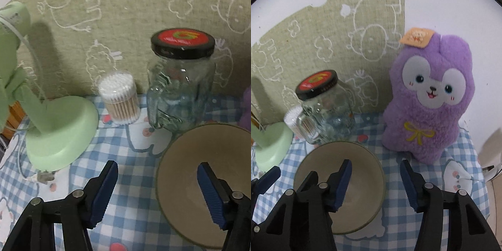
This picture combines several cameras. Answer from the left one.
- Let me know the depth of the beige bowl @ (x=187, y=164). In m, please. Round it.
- Estimated at 0.14 m.
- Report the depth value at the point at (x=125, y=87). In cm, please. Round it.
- It's 21 cm away.
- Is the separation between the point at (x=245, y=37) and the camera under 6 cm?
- no
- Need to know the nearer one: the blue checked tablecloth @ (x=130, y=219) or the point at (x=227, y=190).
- I'd say the point at (x=227, y=190).
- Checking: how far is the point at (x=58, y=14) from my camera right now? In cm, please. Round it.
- Estimated at 20 cm.
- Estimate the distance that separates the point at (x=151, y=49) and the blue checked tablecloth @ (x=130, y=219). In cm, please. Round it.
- It comes to 24 cm.
